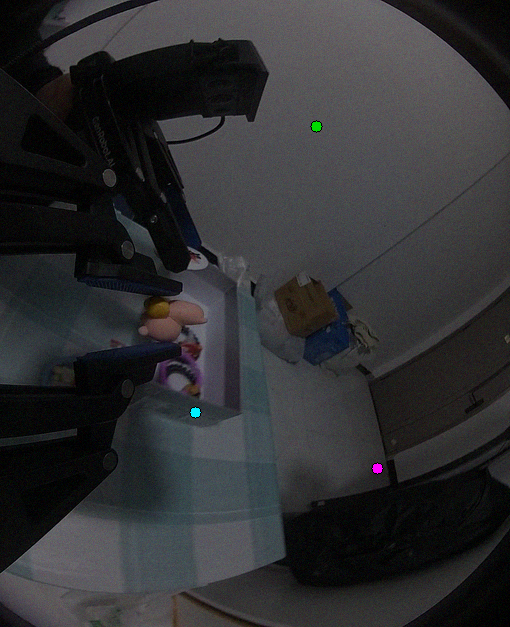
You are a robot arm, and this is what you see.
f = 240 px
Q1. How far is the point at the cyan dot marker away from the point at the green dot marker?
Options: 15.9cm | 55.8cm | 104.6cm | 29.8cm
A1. 104.6cm

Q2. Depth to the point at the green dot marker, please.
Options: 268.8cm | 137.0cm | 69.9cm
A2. 69.9cm

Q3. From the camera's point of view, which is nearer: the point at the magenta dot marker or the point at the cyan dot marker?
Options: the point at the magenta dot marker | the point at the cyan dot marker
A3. the point at the cyan dot marker

